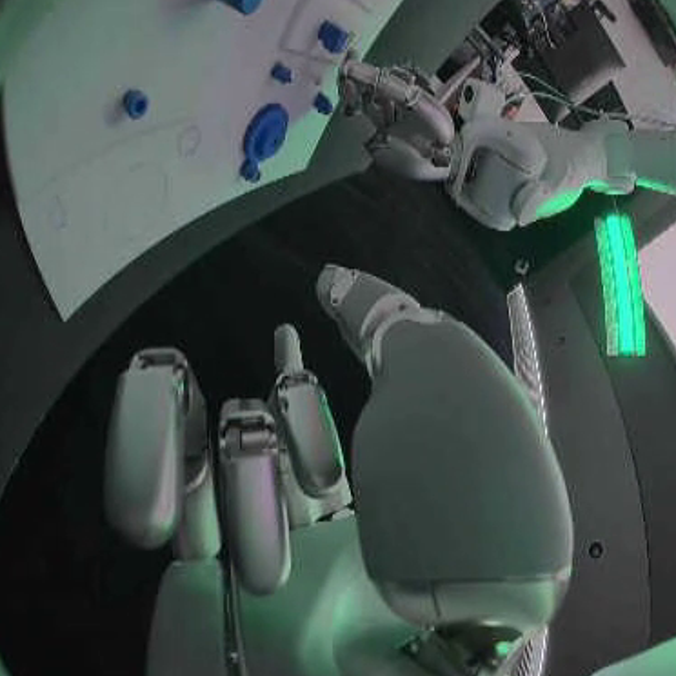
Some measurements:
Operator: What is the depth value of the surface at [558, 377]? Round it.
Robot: 1.3 metres
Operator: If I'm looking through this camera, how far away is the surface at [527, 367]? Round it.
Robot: 1.6 metres
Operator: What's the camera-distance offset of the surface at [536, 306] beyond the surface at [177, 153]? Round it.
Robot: 1.7 metres
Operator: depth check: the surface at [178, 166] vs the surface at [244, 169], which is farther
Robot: the surface at [244, 169]
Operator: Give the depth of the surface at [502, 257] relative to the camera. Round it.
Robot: 2.2 metres
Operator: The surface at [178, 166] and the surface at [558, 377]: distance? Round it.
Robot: 2.1 metres
